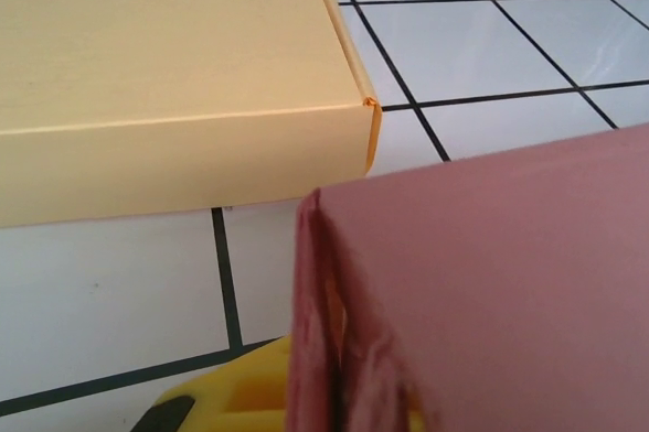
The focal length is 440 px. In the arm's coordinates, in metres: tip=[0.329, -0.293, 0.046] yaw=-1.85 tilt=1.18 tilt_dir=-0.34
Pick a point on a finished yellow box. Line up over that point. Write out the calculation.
Finished yellow box: pixel (160, 89)
Spot straight below the gripper: (325, 403)
Offset right in the image ≈ -0.059 m
Offset up in the image ≈ 0.080 m
Image right, in the arm's axes = (cos(yaw), sin(yaw)) = (cos(-1.85), sin(-1.85)) = (-0.276, -0.961)
Image up, in the arm's axes = (-sin(yaw), cos(yaw)) = (0.961, -0.276)
Move = offset right * image right + offset up * image up = -0.059 * (-0.276, -0.961) + 0.080 * (0.961, -0.276) = (0.093, 0.035) m
New position = tip + move = (0.329, -0.293) + (0.093, 0.035) = (0.422, -0.258) m
Length of the move = sqrt(0.093^2 + 0.035^2) = 0.099 m
Lined up to begin with (within 0.02 m)? 0.099 >= 0.02, so no
